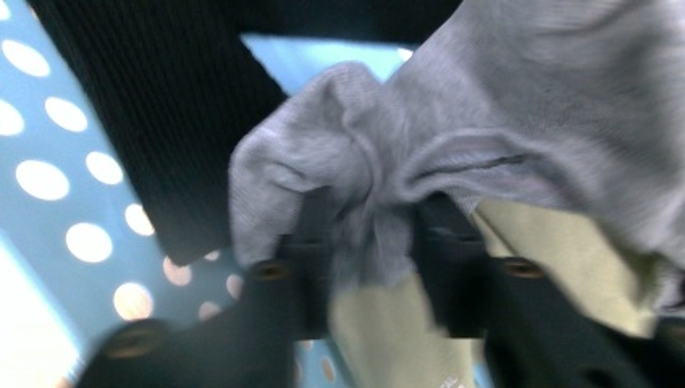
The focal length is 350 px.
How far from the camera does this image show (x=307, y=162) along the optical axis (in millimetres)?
96

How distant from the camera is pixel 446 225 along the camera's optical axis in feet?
0.264

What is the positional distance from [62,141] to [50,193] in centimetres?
1.5

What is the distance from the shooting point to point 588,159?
0.082 m

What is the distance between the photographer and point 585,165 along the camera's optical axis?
82mm

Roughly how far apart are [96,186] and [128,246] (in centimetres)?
1.5

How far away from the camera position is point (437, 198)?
0.093m

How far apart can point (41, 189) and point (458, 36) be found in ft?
0.329

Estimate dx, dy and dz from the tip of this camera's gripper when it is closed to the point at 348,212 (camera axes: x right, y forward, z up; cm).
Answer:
(-0.7, -1.3, 0.1)

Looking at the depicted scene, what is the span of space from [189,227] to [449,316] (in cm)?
6.8

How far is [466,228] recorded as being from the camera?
7.9cm

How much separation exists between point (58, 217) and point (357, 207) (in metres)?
0.068

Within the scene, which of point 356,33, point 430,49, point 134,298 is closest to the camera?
point 134,298

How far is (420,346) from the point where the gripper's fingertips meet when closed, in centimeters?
5.2

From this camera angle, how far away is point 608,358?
1.89 inches

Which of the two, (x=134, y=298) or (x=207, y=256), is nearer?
(x=134, y=298)

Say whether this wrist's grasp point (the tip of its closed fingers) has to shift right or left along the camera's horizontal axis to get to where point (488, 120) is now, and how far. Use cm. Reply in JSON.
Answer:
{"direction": "right", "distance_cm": 2.9}

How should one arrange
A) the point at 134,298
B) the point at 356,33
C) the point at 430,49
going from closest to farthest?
the point at 134,298 → the point at 430,49 → the point at 356,33

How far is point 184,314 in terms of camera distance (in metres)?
0.082

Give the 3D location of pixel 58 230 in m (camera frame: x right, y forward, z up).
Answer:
(-0.054, 0.066, -0.007)

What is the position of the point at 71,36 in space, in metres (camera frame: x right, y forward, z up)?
(-0.071, 0.091, 0.041)

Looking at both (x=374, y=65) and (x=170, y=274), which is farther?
(x=374, y=65)

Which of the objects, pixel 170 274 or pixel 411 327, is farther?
pixel 411 327

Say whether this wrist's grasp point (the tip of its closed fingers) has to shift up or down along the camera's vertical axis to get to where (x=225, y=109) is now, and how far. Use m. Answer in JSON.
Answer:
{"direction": "up", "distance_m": 0.033}

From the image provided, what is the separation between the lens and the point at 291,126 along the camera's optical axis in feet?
0.313

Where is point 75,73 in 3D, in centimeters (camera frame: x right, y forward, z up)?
(-6.9, 9.0, 3.1)
